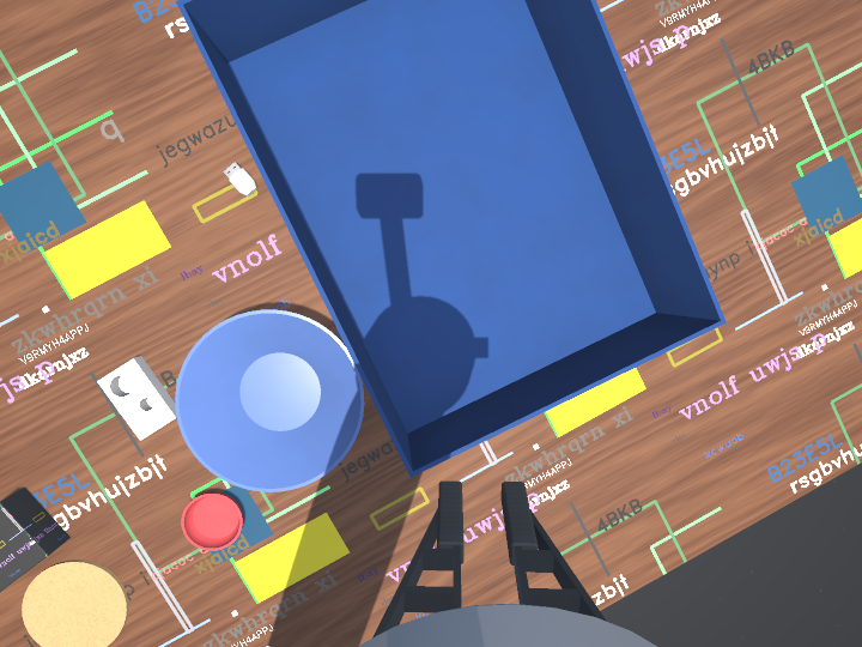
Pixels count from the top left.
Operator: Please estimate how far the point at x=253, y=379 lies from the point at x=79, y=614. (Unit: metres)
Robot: 0.27 m
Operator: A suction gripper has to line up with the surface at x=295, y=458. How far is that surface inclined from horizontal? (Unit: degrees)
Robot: 46°
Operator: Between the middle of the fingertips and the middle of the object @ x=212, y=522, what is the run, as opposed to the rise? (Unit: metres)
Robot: 0.24 m
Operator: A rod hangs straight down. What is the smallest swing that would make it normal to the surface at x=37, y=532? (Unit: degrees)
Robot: 89°
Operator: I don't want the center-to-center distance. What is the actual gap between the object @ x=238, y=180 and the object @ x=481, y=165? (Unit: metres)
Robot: 0.02 m
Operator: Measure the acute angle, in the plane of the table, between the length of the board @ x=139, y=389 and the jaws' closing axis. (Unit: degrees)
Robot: 58°
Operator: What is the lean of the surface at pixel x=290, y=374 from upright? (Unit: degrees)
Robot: 90°
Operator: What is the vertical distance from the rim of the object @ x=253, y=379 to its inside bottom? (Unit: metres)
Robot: 0.04 m
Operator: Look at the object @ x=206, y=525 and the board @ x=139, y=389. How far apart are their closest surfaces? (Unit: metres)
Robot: 0.07 m
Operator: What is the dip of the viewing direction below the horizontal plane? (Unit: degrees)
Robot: 83°
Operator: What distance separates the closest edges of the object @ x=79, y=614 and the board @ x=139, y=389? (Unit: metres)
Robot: 0.13 m
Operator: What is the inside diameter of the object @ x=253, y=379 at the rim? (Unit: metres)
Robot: 0.15 m
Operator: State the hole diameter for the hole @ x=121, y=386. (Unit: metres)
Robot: 0.02 m
